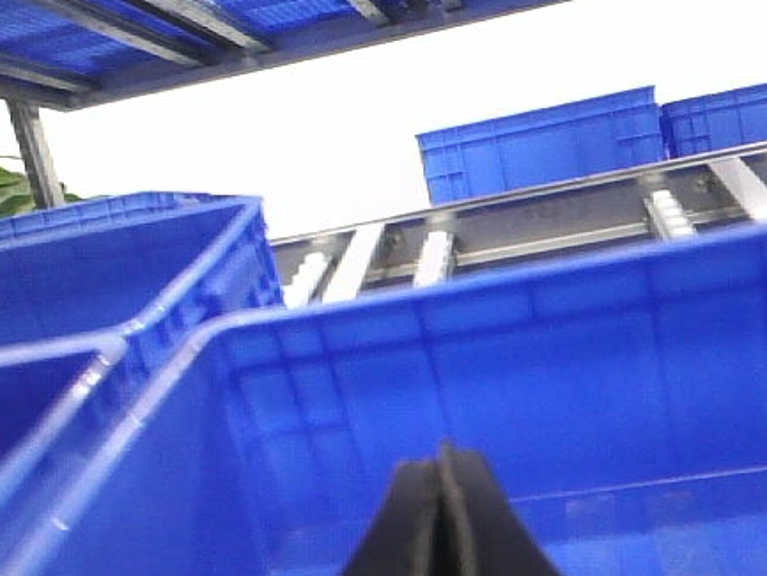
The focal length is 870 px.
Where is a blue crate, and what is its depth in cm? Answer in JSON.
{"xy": [608, 133], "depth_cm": 143.1}
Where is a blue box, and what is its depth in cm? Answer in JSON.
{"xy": [151, 277], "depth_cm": 88.8}
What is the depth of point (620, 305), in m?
0.508
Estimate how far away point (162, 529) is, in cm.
44.4
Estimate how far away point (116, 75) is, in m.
2.105
